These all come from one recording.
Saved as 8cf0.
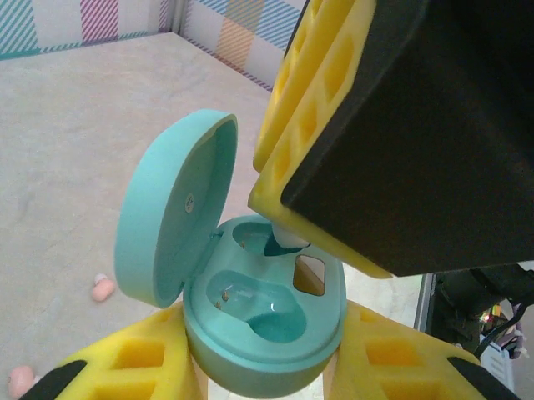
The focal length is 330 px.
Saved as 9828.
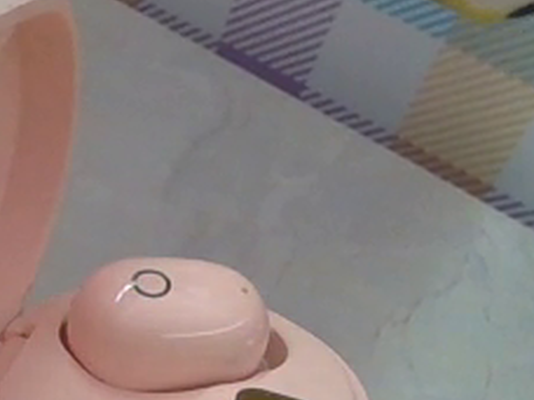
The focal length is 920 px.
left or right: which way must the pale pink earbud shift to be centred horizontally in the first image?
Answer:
right
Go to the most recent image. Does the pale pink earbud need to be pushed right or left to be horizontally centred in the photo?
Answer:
right
